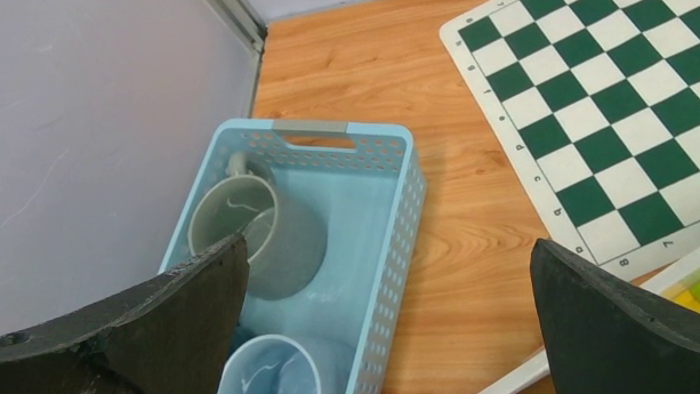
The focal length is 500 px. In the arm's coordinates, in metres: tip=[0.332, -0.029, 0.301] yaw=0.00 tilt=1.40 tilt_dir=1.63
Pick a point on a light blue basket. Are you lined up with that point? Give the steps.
Light blue basket: pixel (359, 183)
Where the gripper would land if it went straight down: (507, 376)
Offset right in the image ~ -0.127 m
Offset up in the image ~ 0.188 m
Image right, in the arm's axes = (cos(yaw), sin(yaw)) = (cos(0.00), sin(0.00)) = (1.000, 0.000)
Image up, in the arm's axes = (-sin(yaw), cos(yaw)) = (0.000, 1.000)
Move = offset right * image right + offset up * image up = -0.127 * (1.000, 0.000) + 0.188 * (0.000, 1.000) = (-0.127, 0.188) m
New position = tip + move = (0.332, -0.029) + (-0.127, 0.188) = (0.205, 0.159) m
Distance to move = sqrt((-0.127)**2 + 0.188**2) = 0.227 m
Lined up (within 0.02 m)? 0.227 >= 0.02, so no
